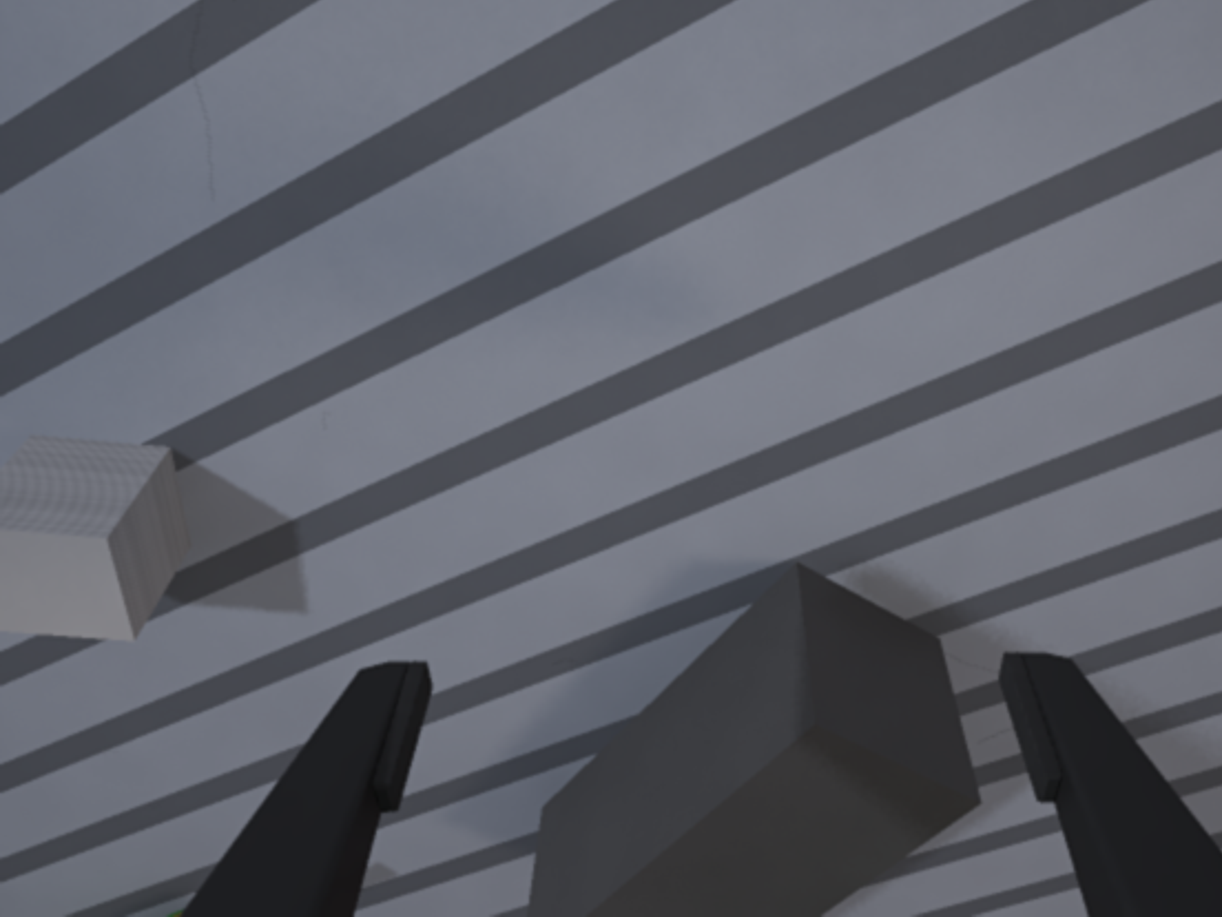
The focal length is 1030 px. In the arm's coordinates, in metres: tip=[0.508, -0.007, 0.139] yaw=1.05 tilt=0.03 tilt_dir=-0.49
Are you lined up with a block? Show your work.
Block: at (767, 769)
Spot straight below the gripper: (709, 346)
Error right in the image ≈ 0.010 m
Error up in the image ≈ -0.069 m
Image right, in the arm's axes = (cos(yaw), sin(yaw)) = (cos(1.05), sin(1.05)) = (0.498, 0.867)
Image up, in the arm's axes = (-sin(yaw), cos(yaw)) = (-0.867, 0.498)
Move = error right · image right + error up · image up = 0.010 · (0.498, 0.867) + (-0.069) · (-0.867, 0.498) = (0.065, -0.026) m
New position = tip + move = (0.508, -0.007) + (0.065, -0.026) = (0.573, -0.033) m
Length of the move = √(0.065² + (-0.026)²) = 0.070 m
Lined up (within 0.02 m)? 0.070 ≥ 0.02, so no
